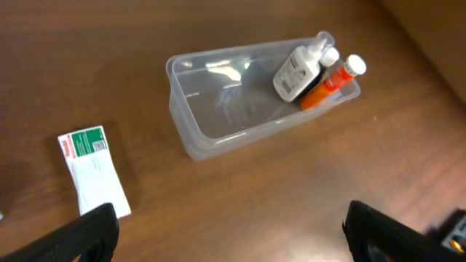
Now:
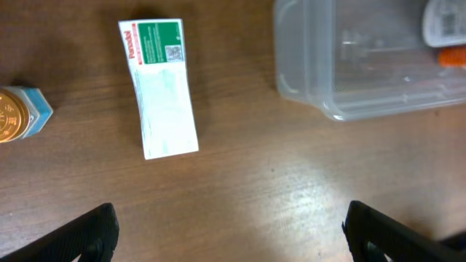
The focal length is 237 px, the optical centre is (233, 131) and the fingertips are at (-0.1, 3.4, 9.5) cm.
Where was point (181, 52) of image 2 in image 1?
[105, 143]
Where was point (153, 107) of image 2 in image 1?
[88, 184]
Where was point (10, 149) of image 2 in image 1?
out of view
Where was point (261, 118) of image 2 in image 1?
[183, 180]
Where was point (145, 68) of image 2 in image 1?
[79, 160]
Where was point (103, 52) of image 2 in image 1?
[47, 163]
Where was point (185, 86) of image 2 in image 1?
[110, 164]
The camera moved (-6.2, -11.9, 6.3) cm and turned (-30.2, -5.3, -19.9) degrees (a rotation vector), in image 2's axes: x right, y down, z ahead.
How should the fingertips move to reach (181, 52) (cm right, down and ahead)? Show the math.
Same point in image 1: (105, 143)
Lens distortion: small
With the camera's turn undone = (105, 143) rotated by (30.2, 5.3, 19.9) degrees = (140, -36)
Parallax in y = -36 - 52 = -88 px
Pixels from centre = -36 - 131 = -167 px
Depth = (focal length * move down - pixels from centre * move ahead) / parallax = (237 * (-11.9) - (-167) * 6.3) / (-88) = (-2820.3 - (-1052.1)) / (-88) = -1768.2 / (-88) = 20.1 cm
Right of the camera = (x - centre x) * depth / focal length = (181 - 233) * 20.1 / 237 = -4.4 cm
Down from the camera = (y - centre y) * depth / focal length = (52 - 131) * 20.1 / 237 = -6.7 cm
From the fingertips = (right, down, depth) - fingertips = (-4.4, -6.7, 20.1) - (-0.1, 3.4, 9.5) = (-4.3, -10.1, 10.6) cm
Between the fingers? no
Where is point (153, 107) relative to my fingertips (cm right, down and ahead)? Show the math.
Same point in image 1: (88, 184)
Lens distortion: small
With the camera's turn undone = (88, 184) rotated by (30.2, 5.3, 19.9) degrees = (120, 7)
Parallax in y = 7 - 107 = -100 px
Pixels from centre = 7 - 131 = -124 px
Depth = (focal length * move down - pixels from centre * move ahead) / parallax = (237 * (-11.9) - (-124) * 6.3) / (-100) = (-2820.3 - (-781.2)) / (-100) = -2039.1 / (-100) = 20.4 cm
Right of the camera = (x - centre x) * depth / focal length = (153 - 233) * 20.4 / 237 = -6.9 cm
Down from the camera = (y - centre y) * depth / focal length = (107 - 131) * 20.4 / 237 = -2.1 cm
From the fingertips = (right, down, depth) - fingertips = (-6.9, -2.1, 20.4) - (-0.1, 3.4, 9.5) = (-6.8, -5.5, 10.9) cm
Between the fingers? no
